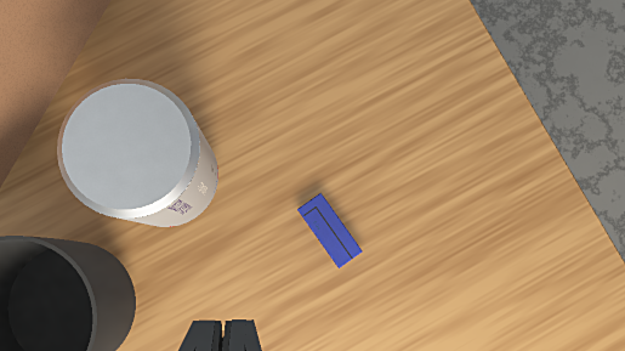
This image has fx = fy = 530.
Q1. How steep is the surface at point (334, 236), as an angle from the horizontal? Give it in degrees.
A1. 0

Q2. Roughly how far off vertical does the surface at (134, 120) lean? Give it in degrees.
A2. 90

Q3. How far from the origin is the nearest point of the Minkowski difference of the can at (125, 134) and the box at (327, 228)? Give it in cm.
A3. 5.9

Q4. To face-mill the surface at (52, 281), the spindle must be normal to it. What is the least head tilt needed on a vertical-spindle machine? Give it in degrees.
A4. 0

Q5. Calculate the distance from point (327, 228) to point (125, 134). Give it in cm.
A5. 16.0

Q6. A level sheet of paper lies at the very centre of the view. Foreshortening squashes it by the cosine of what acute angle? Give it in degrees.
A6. 9

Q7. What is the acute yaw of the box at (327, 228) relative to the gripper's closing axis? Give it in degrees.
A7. 55

